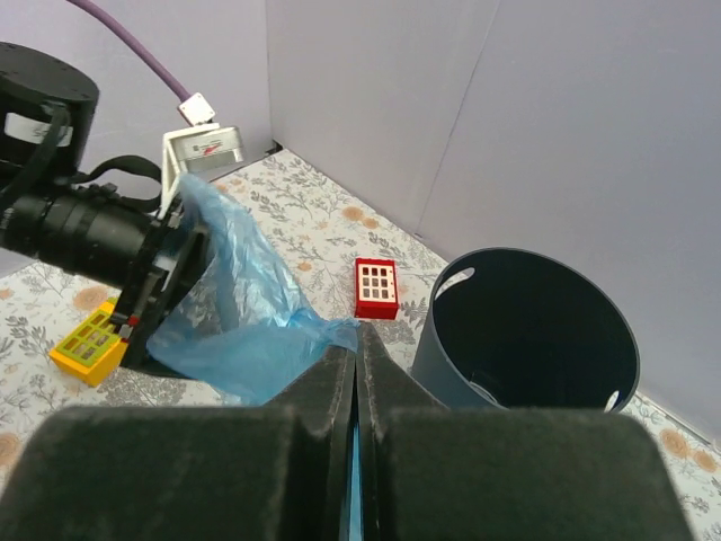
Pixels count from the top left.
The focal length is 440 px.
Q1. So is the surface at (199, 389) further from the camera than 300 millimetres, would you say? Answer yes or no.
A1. yes

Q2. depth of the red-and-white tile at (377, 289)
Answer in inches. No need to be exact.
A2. The red-and-white tile at (377, 289) sits about 27 inches away.

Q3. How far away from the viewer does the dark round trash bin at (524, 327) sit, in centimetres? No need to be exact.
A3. Close to 52 centimetres.

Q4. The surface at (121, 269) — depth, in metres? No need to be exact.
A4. Roughly 0.29 metres from the viewpoint.

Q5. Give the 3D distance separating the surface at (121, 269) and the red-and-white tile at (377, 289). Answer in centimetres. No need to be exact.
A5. Approximately 43 centimetres.

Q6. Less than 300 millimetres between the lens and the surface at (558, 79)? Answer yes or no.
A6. no

